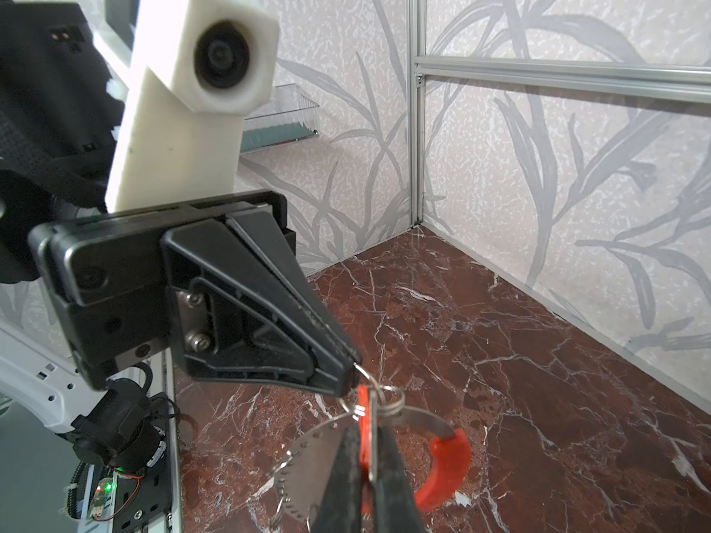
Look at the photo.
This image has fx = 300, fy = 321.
### What depth would a depth sensor at the camera report for the spot at (x=437, y=268) in cm?
74.2 centimetres

### Find out if the spot at (x=614, y=220) is farther than 100 centimetres from the camera
no

### Estimate depth: the spot at (x=386, y=273). [cm]
75.1 centimetres

### How far is it from the spot at (x=396, y=48) over to the spot at (x=437, y=268) in cm?
49.3 centimetres

### For this image, determine the depth of the spot at (x=243, y=33). [cm]
10.0 centimetres

### At what distance from the camera does the spot at (x=656, y=263) appear in cm?
45.4 centimetres

### How far is the spot at (x=113, y=228) from where the picture was taken in cm?
10.8 centimetres

### Depth reading at the spot at (x=396, y=48) in cm?
69.8 centimetres

